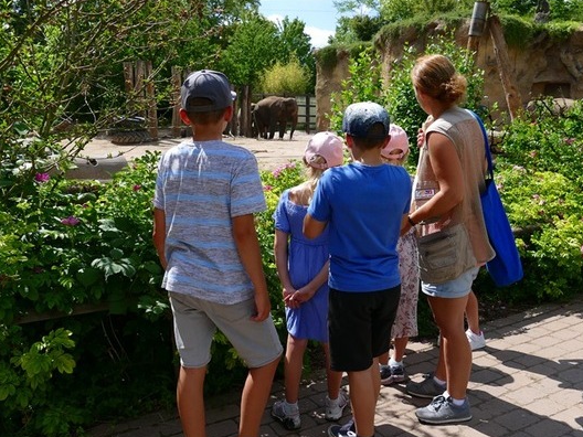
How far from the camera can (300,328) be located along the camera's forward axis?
3018 mm

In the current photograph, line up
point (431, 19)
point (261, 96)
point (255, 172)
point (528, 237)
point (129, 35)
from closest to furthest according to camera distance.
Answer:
point (255, 172)
point (129, 35)
point (528, 237)
point (431, 19)
point (261, 96)

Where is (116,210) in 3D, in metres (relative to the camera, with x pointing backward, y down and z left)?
(-3.39, -0.04, 0.93)

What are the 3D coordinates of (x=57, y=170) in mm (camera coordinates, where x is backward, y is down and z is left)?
(-3629, -273, 1326)

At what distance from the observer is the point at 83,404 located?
319cm

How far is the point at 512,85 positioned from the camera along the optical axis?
10420 mm

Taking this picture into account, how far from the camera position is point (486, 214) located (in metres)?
3.14

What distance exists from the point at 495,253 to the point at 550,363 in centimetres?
130

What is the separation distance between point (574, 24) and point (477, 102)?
16706mm

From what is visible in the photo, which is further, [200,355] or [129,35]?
[129,35]

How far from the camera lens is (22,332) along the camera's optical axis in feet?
9.69

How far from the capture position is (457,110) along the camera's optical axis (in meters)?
3.00

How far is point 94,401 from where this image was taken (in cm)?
319

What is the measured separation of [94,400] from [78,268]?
697mm

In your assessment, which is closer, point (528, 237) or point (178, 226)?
point (178, 226)

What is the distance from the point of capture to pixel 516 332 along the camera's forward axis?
14.9ft

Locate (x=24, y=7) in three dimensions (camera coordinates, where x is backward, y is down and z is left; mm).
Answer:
(-3915, -1298, 1636)

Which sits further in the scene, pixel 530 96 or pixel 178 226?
pixel 530 96

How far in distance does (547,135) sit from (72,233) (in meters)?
5.75

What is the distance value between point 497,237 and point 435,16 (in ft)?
69.4

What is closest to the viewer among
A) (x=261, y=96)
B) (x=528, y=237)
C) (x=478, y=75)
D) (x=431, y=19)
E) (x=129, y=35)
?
(x=129, y=35)

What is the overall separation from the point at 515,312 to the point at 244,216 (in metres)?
3.30

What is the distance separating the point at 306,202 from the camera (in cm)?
292
